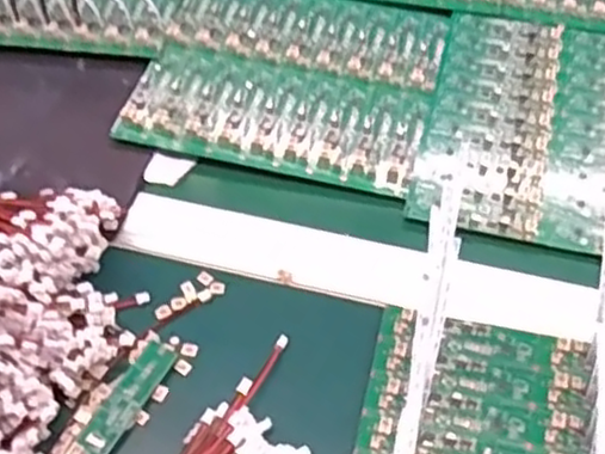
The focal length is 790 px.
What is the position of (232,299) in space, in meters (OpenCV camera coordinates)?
(-0.040, 0.041, 0.453)

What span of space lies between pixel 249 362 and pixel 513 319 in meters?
0.15

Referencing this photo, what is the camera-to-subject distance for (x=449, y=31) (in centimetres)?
57.5

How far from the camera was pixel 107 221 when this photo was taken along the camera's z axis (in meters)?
0.47

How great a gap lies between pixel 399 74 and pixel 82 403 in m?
0.30

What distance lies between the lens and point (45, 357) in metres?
0.40

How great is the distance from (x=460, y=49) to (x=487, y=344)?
9.15 inches

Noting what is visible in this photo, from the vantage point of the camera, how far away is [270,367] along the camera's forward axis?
1.395 ft

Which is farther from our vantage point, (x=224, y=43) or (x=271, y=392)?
(x=224, y=43)

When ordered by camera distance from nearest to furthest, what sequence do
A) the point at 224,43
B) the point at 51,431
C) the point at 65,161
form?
the point at 51,431 → the point at 65,161 → the point at 224,43

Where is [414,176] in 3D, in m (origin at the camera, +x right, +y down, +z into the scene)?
(0.070, -0.031, 0.494)

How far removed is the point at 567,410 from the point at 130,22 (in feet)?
1.28

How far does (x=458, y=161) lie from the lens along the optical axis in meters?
0.50

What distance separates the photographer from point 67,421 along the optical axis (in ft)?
1.34

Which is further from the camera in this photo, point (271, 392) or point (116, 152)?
point (116, 152)

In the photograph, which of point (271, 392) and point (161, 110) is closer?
point (271, 392)

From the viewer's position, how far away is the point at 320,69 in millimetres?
553

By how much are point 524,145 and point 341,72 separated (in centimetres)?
13.4

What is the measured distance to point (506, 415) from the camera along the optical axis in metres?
0.40

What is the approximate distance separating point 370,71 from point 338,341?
0.21 meters

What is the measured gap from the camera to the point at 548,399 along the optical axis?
403 millimetres

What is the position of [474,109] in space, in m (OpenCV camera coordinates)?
(0.114, -0.078, 0.527)

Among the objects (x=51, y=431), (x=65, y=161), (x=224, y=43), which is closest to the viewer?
(x=51, y=431)
